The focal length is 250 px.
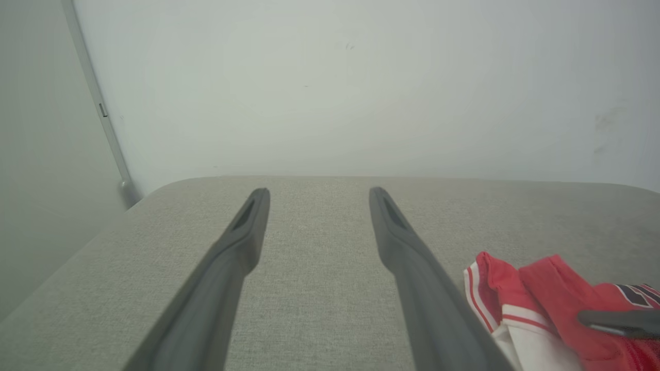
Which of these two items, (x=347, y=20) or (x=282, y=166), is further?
(x=282, y=166)

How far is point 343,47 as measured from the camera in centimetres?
59.9

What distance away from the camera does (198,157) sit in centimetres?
73.6

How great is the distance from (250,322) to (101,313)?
15.3 centimetres

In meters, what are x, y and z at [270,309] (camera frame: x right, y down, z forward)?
(-0.058, 0.130, 0.244)

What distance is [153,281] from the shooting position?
0.897 ft

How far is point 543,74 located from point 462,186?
0.416m

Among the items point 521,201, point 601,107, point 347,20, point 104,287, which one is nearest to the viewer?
point 104,287

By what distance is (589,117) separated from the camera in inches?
26.24

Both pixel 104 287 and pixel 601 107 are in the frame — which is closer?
pixel 104 287

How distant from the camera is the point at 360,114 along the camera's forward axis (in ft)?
2.184

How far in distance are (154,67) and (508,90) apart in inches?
35.33

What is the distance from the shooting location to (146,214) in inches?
15.85

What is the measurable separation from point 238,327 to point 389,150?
57.7cm

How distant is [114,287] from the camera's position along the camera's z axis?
10.51 inches

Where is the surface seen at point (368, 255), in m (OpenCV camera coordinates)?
(0.047, 0.097, 0.309)

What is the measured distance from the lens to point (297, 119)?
26.62 inches
